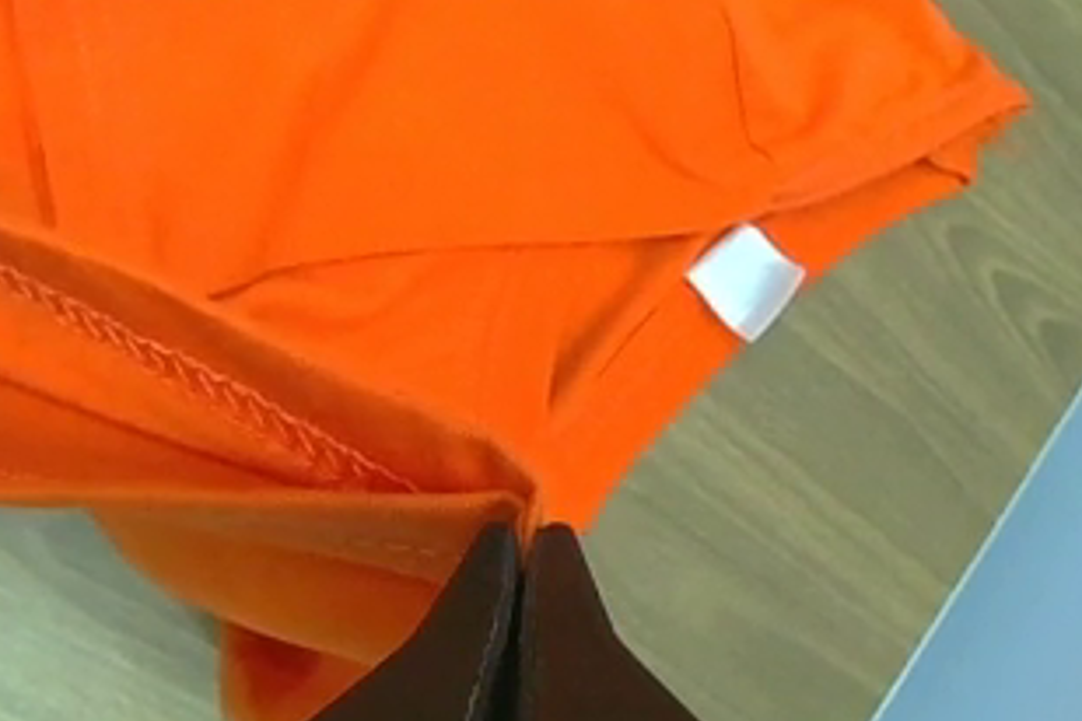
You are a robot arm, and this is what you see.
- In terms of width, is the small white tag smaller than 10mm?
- no
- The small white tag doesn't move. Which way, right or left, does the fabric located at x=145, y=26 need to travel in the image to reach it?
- right
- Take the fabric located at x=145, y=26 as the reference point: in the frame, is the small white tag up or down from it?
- down
